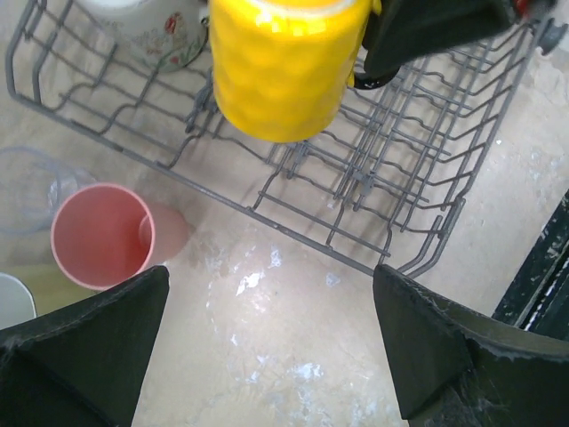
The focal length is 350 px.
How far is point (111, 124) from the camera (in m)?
0.37
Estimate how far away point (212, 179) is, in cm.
40.9
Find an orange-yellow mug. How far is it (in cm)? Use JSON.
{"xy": [285, 53], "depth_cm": 16.3}
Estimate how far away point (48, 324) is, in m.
0.08
